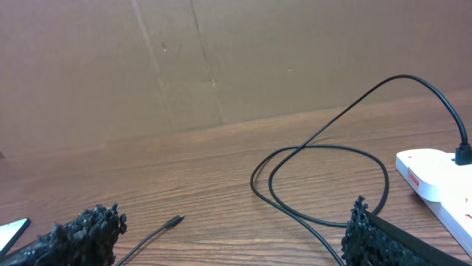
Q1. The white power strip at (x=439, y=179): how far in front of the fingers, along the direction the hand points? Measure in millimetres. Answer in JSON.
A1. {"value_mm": 140}

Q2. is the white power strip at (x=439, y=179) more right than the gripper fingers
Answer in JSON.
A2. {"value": true}

